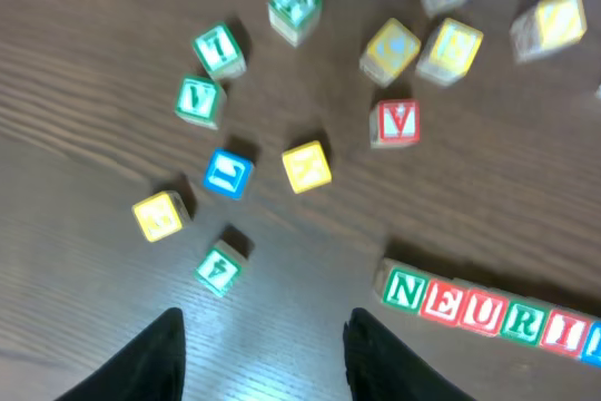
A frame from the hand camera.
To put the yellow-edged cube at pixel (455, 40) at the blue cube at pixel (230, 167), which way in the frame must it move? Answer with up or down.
down

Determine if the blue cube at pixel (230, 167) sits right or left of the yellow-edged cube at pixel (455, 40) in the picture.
left

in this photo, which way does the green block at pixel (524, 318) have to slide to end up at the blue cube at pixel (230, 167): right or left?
left

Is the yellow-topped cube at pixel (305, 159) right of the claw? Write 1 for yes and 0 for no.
1

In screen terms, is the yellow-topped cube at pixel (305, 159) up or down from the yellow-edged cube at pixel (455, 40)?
down

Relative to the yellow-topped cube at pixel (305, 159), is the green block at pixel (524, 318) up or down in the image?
down

